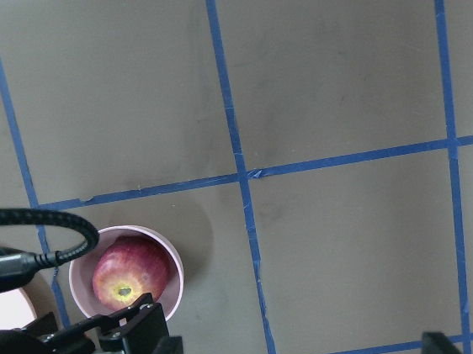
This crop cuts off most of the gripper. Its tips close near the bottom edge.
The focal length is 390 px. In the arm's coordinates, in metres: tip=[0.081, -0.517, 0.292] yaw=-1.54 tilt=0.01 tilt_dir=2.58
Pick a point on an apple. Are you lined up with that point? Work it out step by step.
Apple: pixel (131, 269)
Spot straight below the gripper: (285, 224)
Offset right in the picture: about -0.155 m
Offset up in the picture: about -0.031 m
Picture right, in the arm's axes = (cos(yaw), sin(yaw)) = (cos(-1.54), sin(-1.54)) = (0.031, -1.000)
Picture up, in the arm's axes = (-sin(yaw), cos(yaw)) = (1.000, 0.031)
Move = offset right * picture right + offset up * picture up = -0.155 * (0.031, -1.000) + (-0.031) * (1.000, 0.031) = (-0.036, 0.154) m
Goal = tip + move = (0.081, -0.517) + (-0.036, 0.154) = (0.045, -0.363) m
Distance to move = sqrt((-0.036)^2 + 0.154^2) = 0.158 m
Lined up (within 0.02 m)? 0.158 >= 0.02, so no
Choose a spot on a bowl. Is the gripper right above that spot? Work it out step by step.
Bowl: pixel (82, 266)
Spot straight below the gripper: (285, 224)
Offset right in the picture: about -0.220 m
Offset up in the picture: about -0.036 m
Picture right, in the arm's axes = (cos(yaw), sin(yaw)) = (cos(-1.54), sin(-1.54)) = (0.031, -1.000)
Picture up, in the arm's axes = (-sin(yaw), cos(yaw)) = (1.000, 0.031)
Move = offset right * picture right + offset up * picture up = -0.220 * (0.031, -1.000) + (-0.036) * (1.000, 0.031) = (-0.043, 0.219) m
Goal = tip + move = (0.081, -0.517) + (-0.043, 0.219) = (0.038, -0.298) m
Distance to move = sqrt((-0.043)^2 + 0.219^2) = 0.223 m
Lined up (within 0.02 m)? 0.223 >= 0.02, so no
